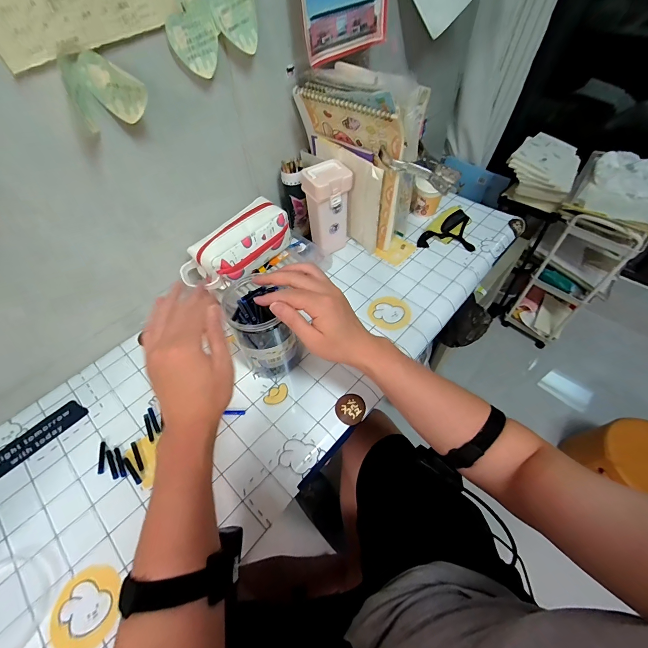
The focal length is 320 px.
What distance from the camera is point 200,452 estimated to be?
0.307 metres

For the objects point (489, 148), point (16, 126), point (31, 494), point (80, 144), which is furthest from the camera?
point (489, 148)

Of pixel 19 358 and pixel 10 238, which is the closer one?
pixel 10 238

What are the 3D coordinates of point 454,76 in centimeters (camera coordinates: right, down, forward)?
(42.1, -79.5, 101.9)

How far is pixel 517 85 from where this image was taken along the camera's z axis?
1.186 m

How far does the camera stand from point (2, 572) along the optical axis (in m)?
0.393

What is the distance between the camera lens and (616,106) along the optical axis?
127.5 centimetres

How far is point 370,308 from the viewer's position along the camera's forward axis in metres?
0.611

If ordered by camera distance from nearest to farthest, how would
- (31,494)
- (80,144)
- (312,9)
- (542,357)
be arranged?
(80,144)
(31,494)
(312,9)
(542,357)

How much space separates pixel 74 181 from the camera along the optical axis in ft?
1.358

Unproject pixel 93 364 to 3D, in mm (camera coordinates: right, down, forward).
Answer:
(-409, 72, 562)

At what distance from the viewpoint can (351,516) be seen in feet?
2.404

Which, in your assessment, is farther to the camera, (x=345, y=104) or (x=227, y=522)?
(x=345, y=104)

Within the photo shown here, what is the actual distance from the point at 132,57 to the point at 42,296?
354mm

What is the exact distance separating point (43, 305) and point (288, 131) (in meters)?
0.519

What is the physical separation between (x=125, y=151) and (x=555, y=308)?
63.68 inches

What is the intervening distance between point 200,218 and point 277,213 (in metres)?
0.142

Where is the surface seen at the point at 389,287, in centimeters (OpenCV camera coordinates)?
(13.3, -7.4, 64.4)

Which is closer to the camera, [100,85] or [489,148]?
[100,85]

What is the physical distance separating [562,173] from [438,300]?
84.9cm

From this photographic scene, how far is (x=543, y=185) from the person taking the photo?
1049 millimetres

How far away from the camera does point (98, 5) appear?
0.343m

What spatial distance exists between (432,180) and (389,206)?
0.098m
